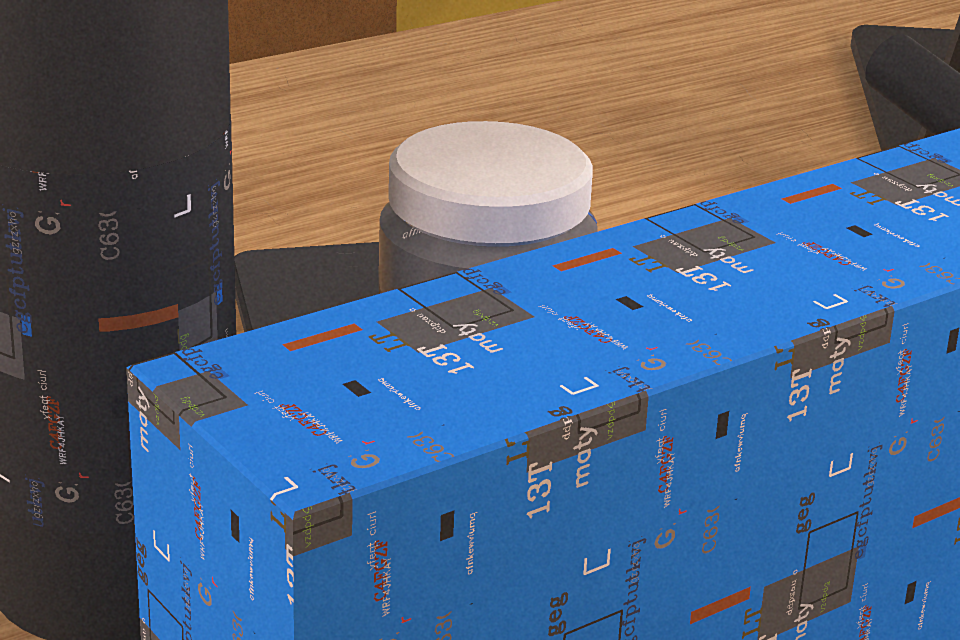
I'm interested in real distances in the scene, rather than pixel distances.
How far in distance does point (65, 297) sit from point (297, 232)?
1.016ft

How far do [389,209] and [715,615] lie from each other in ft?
0.739

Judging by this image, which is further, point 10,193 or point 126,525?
point 126,525

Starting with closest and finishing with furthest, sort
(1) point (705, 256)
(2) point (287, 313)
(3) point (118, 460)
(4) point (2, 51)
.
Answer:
(1) point (705, 256) < (4) point (2, 51) < (3) point (118, 460) < (2) point (287, 313)

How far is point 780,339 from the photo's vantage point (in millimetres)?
357

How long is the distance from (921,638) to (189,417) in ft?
0.587

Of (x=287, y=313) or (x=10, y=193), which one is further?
(x=287, y=313)

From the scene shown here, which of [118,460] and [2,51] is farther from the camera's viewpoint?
[118,460]

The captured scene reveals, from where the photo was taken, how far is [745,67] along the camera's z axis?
1.024m

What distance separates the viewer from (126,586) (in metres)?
0.570

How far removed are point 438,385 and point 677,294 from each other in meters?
0.057

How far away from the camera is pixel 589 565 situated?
348 millimetres

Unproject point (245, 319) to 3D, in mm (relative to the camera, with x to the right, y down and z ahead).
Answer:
(-88, 0, 747)

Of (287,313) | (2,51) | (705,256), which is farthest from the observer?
(287,313)

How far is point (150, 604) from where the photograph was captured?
360 millimetres

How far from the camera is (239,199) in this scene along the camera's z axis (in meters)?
0.858

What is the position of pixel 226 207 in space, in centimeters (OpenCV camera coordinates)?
(-7.0, -3.1, 54.7)

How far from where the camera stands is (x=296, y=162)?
896 mm

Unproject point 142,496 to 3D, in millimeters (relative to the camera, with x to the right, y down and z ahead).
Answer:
(-59, 31, 350)

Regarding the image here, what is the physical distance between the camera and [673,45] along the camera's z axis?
1.049 m

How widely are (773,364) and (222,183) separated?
0.741 ft

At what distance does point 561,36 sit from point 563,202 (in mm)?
522

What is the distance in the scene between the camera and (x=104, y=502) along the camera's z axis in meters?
0.555
